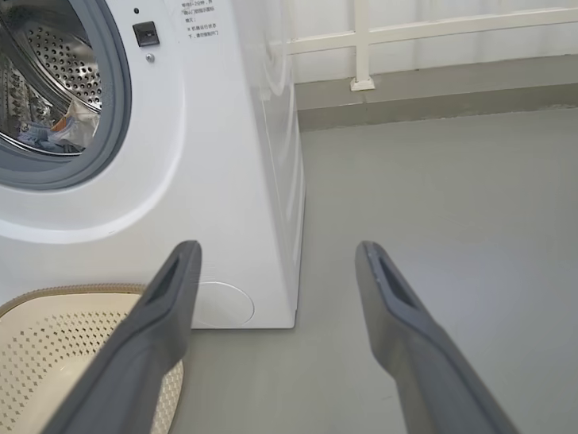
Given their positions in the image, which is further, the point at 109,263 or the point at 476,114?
the point at 476,114

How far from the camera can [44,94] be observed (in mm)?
677

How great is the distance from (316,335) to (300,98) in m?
0.708

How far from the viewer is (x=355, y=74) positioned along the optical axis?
111.0cm

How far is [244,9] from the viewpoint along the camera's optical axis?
354 millimetres

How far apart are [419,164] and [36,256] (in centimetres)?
80.9

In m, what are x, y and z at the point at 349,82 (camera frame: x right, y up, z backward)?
(0.179, 0.393, -1.123)

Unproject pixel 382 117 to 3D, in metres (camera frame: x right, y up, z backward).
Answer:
(0.260, 0.276, -1.078)

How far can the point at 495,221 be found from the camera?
2.463 ft

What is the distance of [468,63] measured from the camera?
3.835ft

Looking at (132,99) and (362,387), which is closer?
(132,99)

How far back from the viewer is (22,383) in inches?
21.63

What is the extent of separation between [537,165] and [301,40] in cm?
63.0

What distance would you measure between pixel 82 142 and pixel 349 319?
0.472 meters

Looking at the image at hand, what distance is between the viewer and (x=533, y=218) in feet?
2.438

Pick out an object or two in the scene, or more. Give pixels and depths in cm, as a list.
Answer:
- basket (60, 296): 55.0 cm
- white railing (473, 24): 102.9 cm

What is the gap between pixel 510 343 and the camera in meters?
0.548

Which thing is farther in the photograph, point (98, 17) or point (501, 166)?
point (501, 166)
